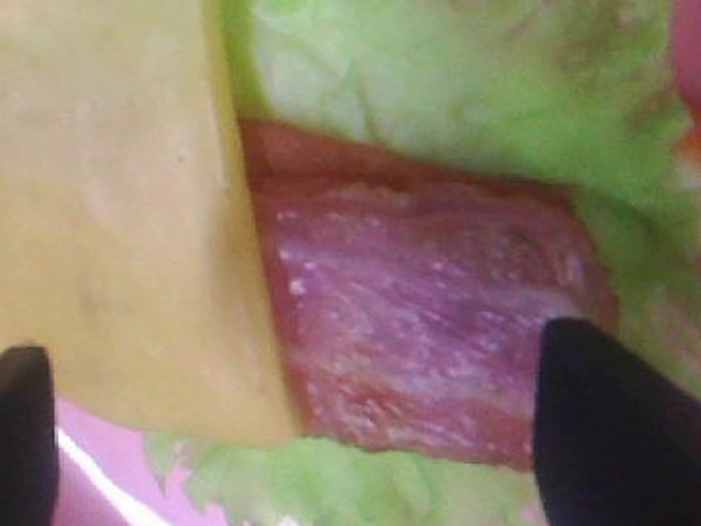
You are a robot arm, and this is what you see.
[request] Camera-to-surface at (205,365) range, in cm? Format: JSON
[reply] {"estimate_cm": 16}
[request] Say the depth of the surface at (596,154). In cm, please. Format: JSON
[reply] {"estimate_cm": 13}
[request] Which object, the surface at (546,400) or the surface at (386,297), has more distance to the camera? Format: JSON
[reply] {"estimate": "surface at (386,297)"}
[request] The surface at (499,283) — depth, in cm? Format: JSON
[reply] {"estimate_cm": 14}
